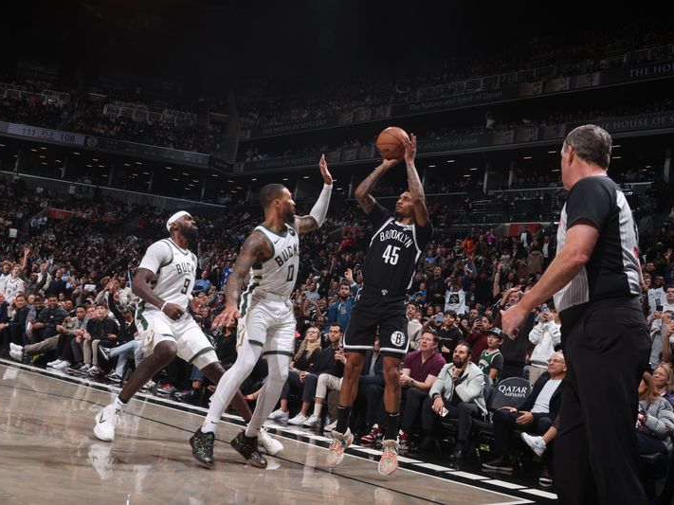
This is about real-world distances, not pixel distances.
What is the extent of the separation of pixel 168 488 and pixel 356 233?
2231 centimetres

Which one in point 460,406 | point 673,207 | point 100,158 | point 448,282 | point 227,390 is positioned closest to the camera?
point 227,390

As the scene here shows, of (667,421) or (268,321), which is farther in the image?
(667,421)

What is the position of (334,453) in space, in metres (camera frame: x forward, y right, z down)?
(5.11, -0.02, 1.57)

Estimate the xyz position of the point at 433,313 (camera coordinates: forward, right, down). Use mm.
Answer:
(11668, 1721, 1080)

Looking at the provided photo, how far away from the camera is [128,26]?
4731 cm

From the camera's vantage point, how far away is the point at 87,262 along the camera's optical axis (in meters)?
25.6

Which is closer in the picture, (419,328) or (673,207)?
(419,328)

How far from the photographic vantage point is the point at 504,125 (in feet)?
104

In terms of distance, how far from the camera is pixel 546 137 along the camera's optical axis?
2705 cm

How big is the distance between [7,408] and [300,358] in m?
4.08

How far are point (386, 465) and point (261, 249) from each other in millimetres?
1832

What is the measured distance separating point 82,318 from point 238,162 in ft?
97.0

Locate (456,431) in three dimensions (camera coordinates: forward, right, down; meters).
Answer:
(7.12, 1.30, 1.95)

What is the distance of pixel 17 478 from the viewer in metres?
3.43

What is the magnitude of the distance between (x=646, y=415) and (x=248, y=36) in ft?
149

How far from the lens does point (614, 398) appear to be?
8.15 feet

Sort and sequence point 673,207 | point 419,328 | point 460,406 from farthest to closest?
point 673,207 > point 419,328 > point 460,406

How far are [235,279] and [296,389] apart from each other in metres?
4.57

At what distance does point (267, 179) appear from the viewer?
132 feet

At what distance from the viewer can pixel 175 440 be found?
215 inches

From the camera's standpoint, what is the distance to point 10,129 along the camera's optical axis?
127ft

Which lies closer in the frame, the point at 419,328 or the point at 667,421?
the point at 667,421
